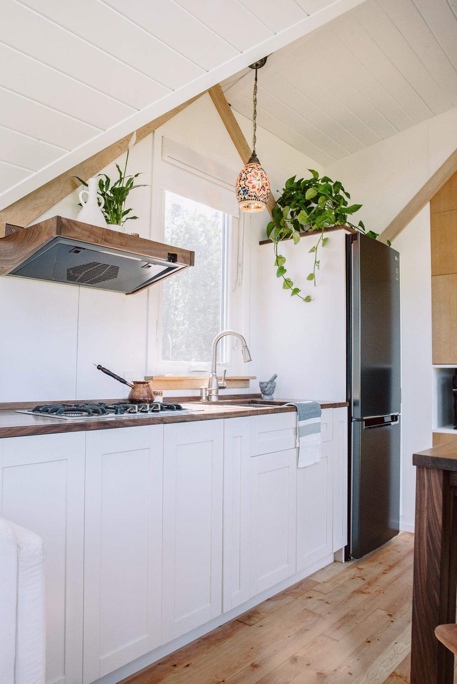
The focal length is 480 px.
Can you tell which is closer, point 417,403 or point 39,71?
point 39,71

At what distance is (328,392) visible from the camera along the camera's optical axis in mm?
2973

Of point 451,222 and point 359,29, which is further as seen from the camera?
point 451,222

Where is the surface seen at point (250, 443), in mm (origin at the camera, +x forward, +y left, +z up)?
(2129, -95, -450)

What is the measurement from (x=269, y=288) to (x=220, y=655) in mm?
2200

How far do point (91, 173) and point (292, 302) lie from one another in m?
1.51

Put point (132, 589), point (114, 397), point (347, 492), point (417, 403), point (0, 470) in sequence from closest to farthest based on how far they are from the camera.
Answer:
1. point (0, 470)
2. point (132, 589)
3. point (114, 397)
4. point (347, 492)
5. point (417, 403)

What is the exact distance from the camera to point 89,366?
7.40 feet

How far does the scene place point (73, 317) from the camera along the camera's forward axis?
2.21m

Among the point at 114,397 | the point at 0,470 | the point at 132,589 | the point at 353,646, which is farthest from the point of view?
the point at 114,397

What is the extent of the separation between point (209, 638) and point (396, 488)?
1.74 metres

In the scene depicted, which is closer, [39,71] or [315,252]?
[39,71]

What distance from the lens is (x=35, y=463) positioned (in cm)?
137

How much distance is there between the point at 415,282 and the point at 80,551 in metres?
2.86

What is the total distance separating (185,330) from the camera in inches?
113

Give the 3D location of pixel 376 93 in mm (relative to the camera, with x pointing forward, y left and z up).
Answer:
(3145, -965, 1623)

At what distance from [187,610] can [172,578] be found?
0.17m

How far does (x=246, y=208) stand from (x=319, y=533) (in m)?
1.83

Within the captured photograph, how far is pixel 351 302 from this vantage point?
289 cm

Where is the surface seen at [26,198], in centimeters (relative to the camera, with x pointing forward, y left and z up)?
(201, 84, 60)

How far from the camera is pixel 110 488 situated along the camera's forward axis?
1557mm

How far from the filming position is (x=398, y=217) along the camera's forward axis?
11.6 feet

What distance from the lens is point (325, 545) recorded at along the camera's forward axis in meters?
2.63
